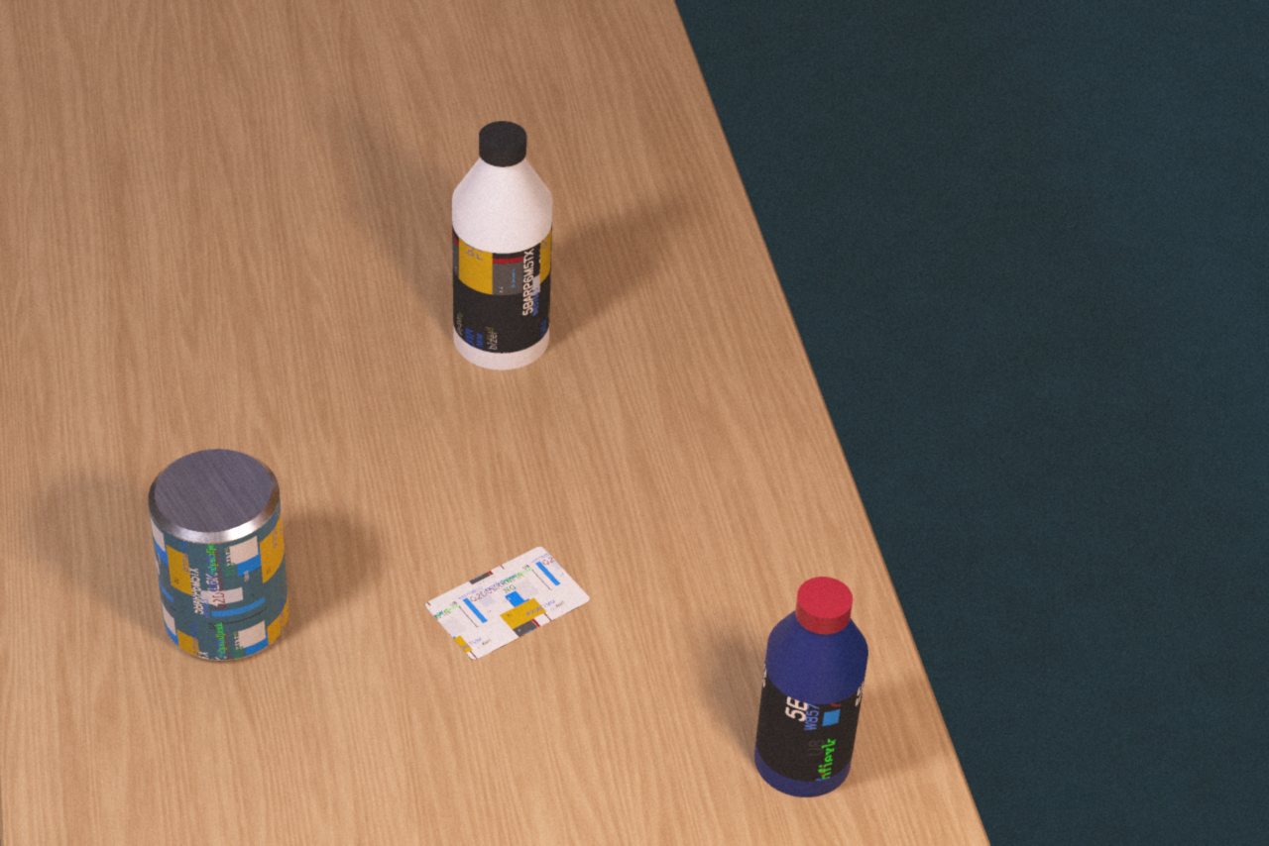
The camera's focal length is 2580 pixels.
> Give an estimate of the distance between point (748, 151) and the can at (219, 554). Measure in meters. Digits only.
1.87
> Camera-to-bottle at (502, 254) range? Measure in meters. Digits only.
1.63
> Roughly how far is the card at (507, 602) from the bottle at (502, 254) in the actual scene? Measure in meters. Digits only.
0.23
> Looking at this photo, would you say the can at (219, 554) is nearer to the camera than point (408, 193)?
Yes
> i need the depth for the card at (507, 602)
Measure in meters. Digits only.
1.56
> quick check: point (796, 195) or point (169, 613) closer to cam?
point (169, 613)
